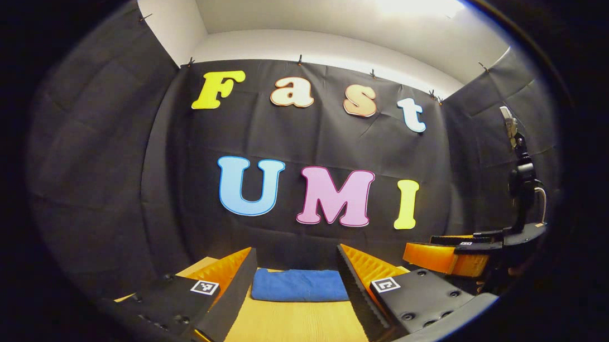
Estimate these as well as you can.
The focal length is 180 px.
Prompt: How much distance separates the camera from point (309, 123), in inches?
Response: 34.9 in

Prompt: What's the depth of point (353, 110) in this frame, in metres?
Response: 0.904 m

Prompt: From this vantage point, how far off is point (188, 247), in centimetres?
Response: 74.2 cm

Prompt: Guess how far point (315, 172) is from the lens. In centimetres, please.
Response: 83.4 cm

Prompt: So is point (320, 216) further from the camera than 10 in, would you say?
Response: Yes

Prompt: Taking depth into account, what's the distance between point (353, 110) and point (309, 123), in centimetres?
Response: 26.2 cm

